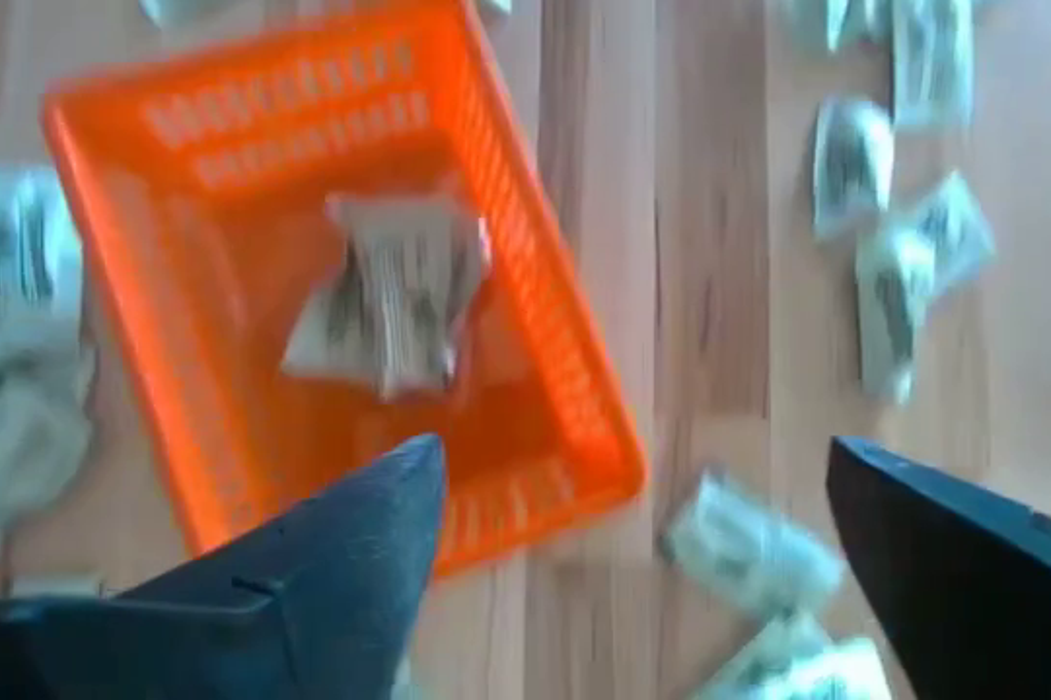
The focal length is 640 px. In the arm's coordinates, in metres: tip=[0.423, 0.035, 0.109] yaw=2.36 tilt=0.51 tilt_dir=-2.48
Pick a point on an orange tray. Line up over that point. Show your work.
Orange tray: at (209, 142)
Going straight down, the gripper lands at: (606, 454)
Offset right in the image ≈ -0.121 m
Offset up in the image ≈ 0.093 m
Image right, in the arm's axes = (cos(yaw), sin(yaw)) = (cos(2.36), sin(2.36)) = (-0.710, 0.704)
Image up, in the arm's axes = (-sin(yaw), cos(yaw)) = (-0.704, -0.710)
Move = offset right × image right + offset up × image up = -0.121 × (-0.710, 0.704) + 0.093 × (-0.704, -0.710) = (0.020, -0.151) m
Target = tip + move = (0.423, 0.035) + (0.020, -0.151) = (0.443, -0.116) m
Length of the move = √(0.020² + (-0.151)²) = 0.152 m
Lined up before the move (within 0.02 m)? 0.152 ≥ 0.02, so no
